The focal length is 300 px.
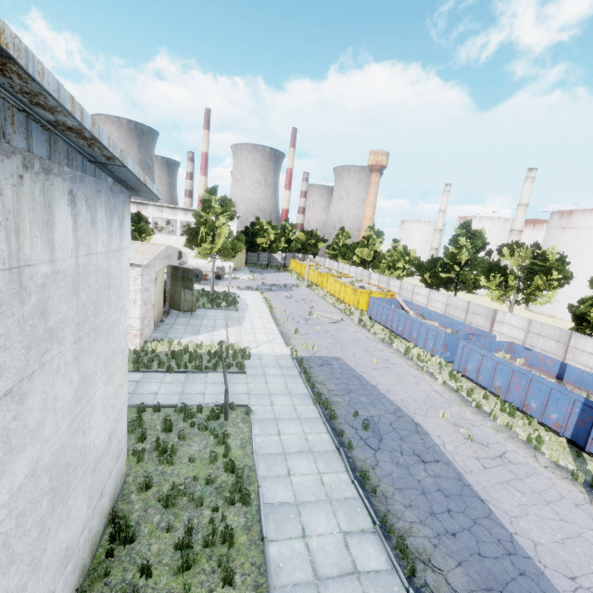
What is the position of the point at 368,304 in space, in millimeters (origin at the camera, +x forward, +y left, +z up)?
(34625, -8386, -920)

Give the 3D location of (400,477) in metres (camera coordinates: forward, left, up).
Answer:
(10.01, -3.52, -6.11)

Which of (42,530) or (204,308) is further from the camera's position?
(204,308)

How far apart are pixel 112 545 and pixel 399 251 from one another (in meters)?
43.1

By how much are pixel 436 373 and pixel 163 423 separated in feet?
53.6

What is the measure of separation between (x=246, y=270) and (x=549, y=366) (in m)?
49.7

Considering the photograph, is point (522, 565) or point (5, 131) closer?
point (5, 131)

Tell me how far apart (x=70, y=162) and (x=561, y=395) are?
62.8 ft

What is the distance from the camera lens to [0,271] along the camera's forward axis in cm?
315

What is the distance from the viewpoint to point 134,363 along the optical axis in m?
14.3

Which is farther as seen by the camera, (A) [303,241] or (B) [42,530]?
(A) [303,241]

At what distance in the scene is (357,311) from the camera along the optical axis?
28.5m

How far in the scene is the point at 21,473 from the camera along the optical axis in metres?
3.77

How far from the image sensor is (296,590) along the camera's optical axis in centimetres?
642

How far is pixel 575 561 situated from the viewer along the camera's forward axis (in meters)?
7.86

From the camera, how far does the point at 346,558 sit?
7160mm

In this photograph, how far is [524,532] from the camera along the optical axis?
8539 millimetres

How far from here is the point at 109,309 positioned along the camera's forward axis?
6277 mm

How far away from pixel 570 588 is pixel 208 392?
1278cm

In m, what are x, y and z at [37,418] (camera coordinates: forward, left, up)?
(4.02, 3.51, -1.65)

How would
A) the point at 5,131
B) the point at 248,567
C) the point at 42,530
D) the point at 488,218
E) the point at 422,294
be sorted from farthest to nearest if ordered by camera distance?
the point at 488,218, the point at 422,294, the point at 248,567, the point at 42,530, the point at 5,131

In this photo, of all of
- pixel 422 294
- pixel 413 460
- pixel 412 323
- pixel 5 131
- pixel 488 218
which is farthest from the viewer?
pixel 488 218

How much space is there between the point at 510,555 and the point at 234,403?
9.96 m
